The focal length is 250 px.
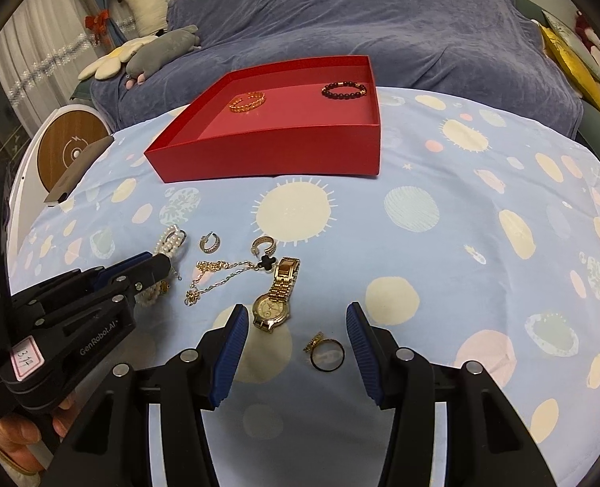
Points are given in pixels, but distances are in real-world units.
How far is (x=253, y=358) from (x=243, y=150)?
0.165 m

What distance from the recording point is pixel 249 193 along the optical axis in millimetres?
215

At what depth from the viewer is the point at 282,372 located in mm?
128

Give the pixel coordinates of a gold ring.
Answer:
(327,353)

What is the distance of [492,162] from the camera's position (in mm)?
193

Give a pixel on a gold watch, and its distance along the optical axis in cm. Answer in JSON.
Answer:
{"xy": [276, 300], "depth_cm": 14.8}

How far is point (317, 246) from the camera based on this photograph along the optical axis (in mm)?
173

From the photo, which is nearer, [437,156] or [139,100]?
[437,156]

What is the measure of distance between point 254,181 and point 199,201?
0.189 feet

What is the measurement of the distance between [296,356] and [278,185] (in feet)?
0.471

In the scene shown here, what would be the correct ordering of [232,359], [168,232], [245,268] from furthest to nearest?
[168,232] → [245,268] → [232,359]

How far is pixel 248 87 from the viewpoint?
0.357m

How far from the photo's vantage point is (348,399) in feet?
0.374

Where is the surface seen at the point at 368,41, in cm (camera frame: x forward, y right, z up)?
(54.5, 21.7, 62.8)

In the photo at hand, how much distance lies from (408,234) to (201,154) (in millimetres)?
194

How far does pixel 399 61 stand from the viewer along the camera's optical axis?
541 millimetres

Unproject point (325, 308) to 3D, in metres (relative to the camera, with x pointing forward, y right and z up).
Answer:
(0.147, 0.015, -0.040)

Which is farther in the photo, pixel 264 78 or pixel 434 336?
pixel 264 78

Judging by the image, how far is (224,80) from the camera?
331 millimetres

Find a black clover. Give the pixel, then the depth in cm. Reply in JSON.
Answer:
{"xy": [224, 274], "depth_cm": 17.3}
